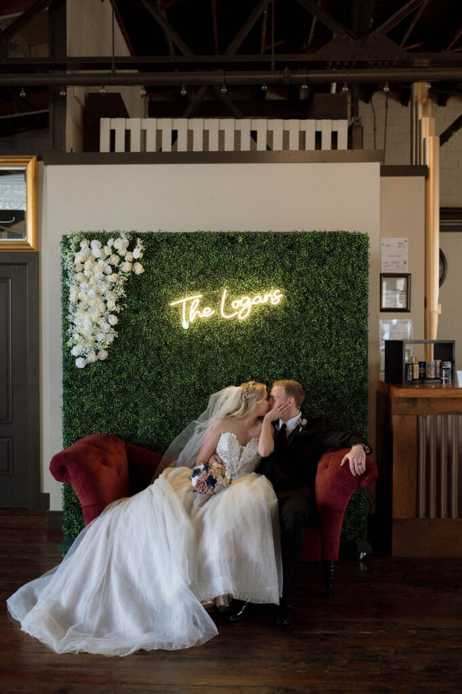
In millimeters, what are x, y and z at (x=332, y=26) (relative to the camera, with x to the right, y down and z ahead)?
(899, -2856, 4949)

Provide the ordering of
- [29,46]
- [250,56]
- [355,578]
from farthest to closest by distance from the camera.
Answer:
[29,46] → [250,56] → [355,578]

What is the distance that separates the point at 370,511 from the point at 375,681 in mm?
2155

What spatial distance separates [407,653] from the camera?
2807mm

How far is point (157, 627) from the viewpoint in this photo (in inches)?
113

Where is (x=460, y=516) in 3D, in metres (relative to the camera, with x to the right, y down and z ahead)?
(1.72, 1.27, 4.16)

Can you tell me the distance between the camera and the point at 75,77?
4961 millimetres

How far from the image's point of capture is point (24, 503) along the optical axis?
18.1ft

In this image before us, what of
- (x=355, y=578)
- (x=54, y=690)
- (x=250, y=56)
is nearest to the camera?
(x=54, y=690)

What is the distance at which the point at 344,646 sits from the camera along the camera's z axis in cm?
288

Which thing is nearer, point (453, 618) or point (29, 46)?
point (453, 618)

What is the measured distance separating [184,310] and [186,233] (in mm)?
605

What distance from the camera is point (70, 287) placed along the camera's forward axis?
440 cm

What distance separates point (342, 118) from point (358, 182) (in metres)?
1.17

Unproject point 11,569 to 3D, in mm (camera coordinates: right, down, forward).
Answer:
(-1530, 1556, 3887)

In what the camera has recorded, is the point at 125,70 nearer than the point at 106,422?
No

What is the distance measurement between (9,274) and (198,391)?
2.41 m

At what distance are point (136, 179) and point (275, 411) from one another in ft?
7.67

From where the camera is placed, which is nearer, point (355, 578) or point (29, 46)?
point (355, 578)

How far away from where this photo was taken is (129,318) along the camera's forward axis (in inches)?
174

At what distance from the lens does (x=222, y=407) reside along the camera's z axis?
156 inches

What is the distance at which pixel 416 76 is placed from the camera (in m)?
4.96

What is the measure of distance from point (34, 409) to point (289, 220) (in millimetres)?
2956
